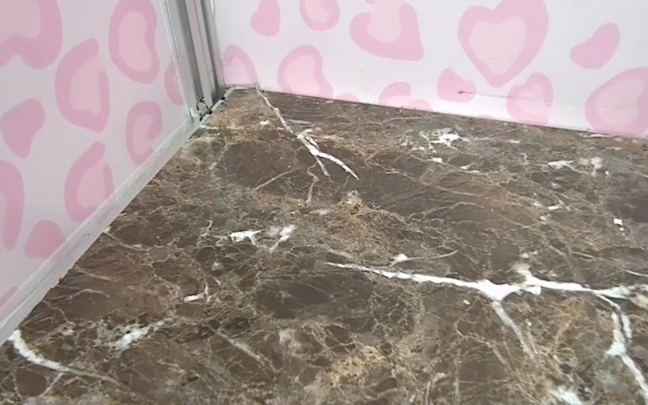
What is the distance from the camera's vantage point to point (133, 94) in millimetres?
426

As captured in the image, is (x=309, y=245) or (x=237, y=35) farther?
(x=237, y=35)

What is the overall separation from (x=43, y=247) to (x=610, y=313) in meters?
0.387

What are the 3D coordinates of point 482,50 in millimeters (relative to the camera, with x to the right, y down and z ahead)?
(145, -127, 425)

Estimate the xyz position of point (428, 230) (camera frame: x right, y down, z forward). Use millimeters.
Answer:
(71, 19, 306)

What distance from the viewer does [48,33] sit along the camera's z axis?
1.104 ft

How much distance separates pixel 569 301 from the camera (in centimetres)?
25.5

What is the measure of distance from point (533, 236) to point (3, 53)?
36.0 centimetres

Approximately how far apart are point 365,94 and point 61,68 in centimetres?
26.8

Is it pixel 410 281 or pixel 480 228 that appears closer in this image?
pixel 410 281

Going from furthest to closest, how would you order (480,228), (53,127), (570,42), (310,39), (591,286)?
1. (310,39)
2. (570,42)
3. (53,127)
4. (480,228)
5. (591,286)

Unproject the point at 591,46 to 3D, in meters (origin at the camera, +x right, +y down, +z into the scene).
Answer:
(0.229, -0.122, 0.398)

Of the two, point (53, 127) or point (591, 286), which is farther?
point (53, 127)

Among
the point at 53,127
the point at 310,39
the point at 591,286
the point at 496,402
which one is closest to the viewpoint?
the point at 496,402

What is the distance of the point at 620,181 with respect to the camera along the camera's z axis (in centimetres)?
34.2

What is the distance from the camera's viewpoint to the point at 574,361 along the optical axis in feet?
0.741

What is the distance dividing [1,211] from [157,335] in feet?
0.514

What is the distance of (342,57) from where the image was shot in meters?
0.467

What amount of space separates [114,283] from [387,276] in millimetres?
165

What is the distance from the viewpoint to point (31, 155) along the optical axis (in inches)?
13.14

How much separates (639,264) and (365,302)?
17.3cm

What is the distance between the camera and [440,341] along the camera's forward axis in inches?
9.34

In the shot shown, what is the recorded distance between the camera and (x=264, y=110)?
0.438 meters
